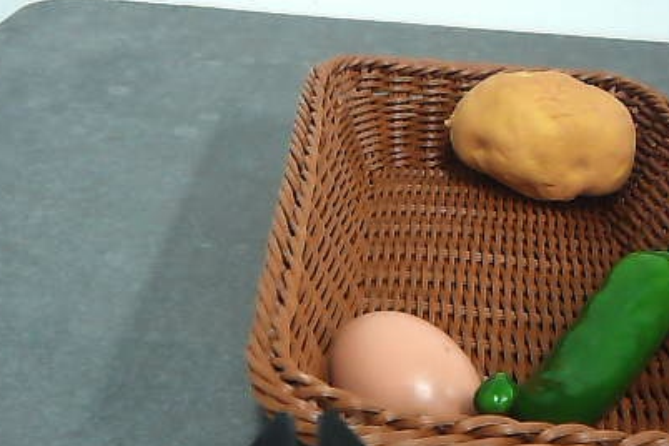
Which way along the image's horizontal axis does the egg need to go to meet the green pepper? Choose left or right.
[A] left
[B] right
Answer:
B
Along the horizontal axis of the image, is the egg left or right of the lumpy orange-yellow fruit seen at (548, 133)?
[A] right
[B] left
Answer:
B
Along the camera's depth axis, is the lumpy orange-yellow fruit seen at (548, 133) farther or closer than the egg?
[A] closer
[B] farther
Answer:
B
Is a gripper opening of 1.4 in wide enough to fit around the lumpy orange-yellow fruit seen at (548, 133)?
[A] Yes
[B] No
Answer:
B
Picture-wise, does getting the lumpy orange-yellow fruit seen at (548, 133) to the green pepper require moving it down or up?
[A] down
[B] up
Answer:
A
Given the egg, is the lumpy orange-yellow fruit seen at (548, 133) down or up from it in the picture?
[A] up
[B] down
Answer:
A
